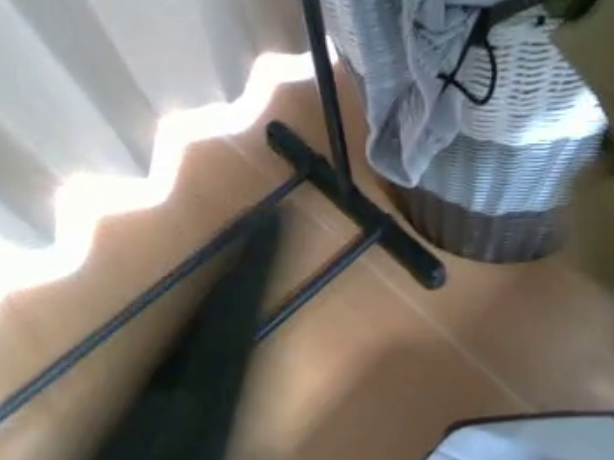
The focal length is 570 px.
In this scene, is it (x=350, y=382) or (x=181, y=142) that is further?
(x=181, y=142)

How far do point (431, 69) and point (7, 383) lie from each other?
0.750 meters

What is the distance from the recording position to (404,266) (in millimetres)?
823

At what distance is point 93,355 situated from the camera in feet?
2.783

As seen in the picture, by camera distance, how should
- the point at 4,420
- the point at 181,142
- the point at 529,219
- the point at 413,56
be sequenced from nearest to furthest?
the point at 413,56
the point at 529,219
the point at 4,420
the point at 181,142

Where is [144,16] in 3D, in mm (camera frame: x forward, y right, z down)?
(818, -216, -290)

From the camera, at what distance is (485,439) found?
460 mm

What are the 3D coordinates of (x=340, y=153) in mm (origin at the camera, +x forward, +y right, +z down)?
(791, 48, -107)

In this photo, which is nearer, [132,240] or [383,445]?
[383,445]

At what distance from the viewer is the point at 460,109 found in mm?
467

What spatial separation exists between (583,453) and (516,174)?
0.292 m

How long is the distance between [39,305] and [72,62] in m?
0.364

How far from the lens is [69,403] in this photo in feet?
2.685

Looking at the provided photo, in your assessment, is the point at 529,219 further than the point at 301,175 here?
No

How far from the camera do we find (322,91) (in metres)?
0.697

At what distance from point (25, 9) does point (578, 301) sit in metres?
0.782

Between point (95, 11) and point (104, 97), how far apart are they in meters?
0.116

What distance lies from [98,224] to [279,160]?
11.87 inches

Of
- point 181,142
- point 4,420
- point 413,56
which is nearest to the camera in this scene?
point 413,56

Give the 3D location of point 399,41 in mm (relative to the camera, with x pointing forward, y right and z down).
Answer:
(412, 68, -138)

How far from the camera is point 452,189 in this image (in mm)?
661

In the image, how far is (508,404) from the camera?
2.316 feet

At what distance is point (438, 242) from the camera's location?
817mm
